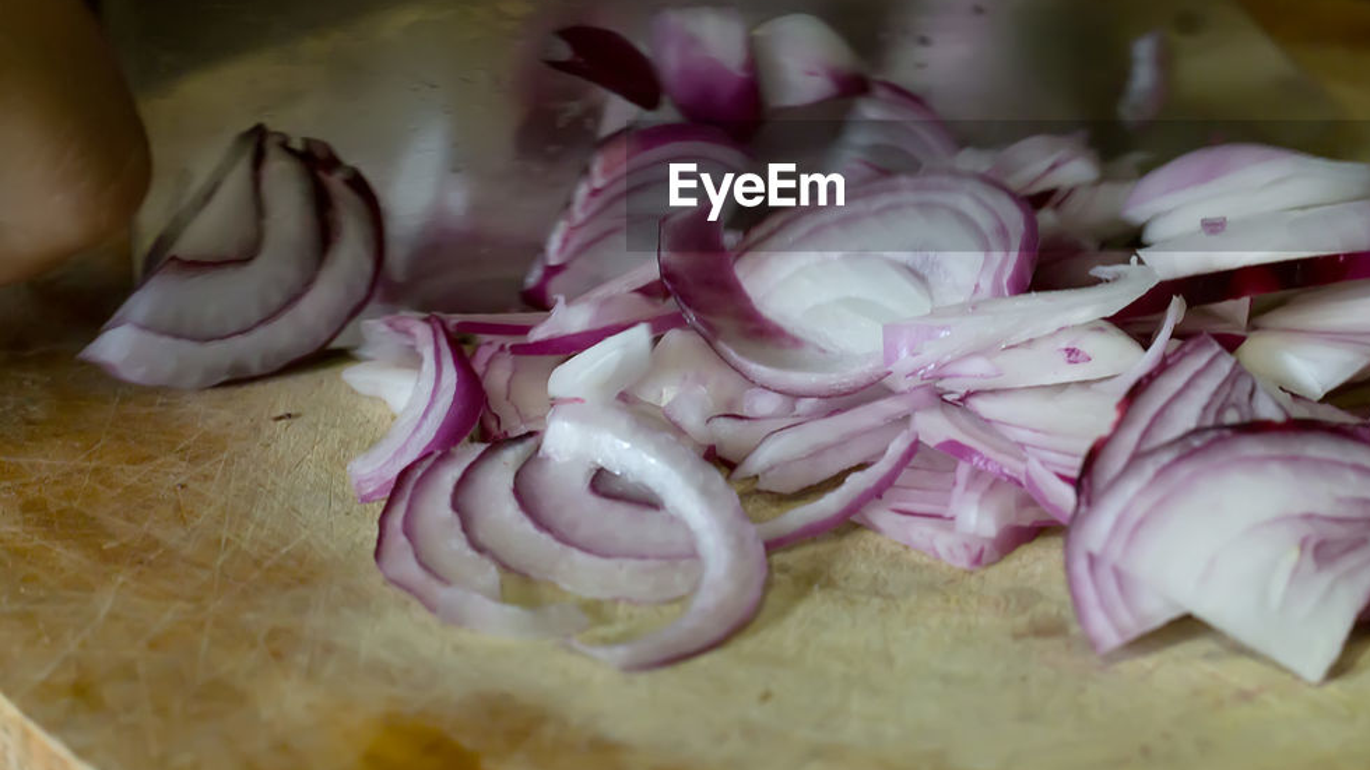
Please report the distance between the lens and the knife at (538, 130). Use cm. roughly 32.7 centimeters
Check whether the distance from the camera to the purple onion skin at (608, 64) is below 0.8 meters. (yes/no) yes
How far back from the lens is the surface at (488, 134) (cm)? roughly 32.5 centimeters
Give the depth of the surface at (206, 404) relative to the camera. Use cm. roughly 30.9 centimeters
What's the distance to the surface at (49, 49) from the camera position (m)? roughly 0.280 meters
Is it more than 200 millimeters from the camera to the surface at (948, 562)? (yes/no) yes
